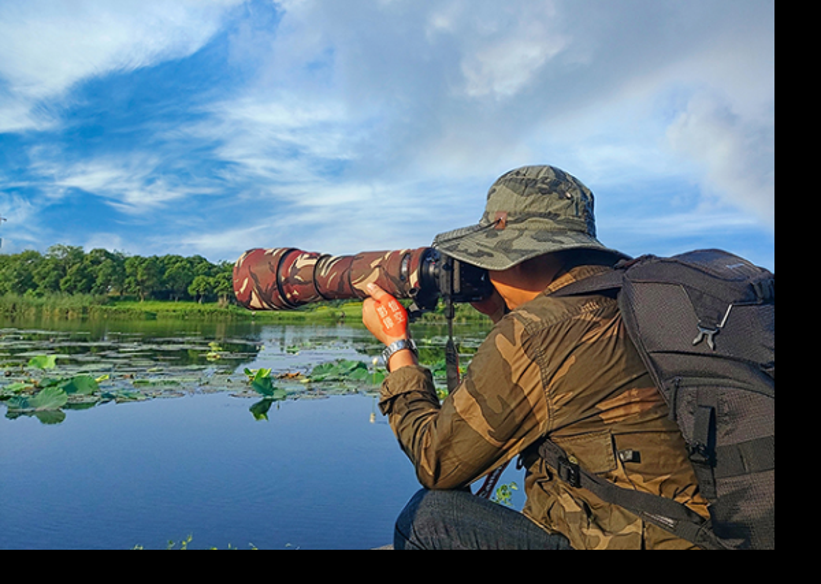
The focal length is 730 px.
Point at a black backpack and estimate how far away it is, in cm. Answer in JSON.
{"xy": [701, 387], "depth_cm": 98.6}
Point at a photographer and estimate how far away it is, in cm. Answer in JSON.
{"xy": [532, 387], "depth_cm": 112.3}
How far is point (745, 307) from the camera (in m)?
1.026
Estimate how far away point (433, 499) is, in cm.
129.6
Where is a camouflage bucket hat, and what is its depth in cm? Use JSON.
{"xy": [527, 220], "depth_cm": 128.8}
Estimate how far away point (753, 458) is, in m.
0.970
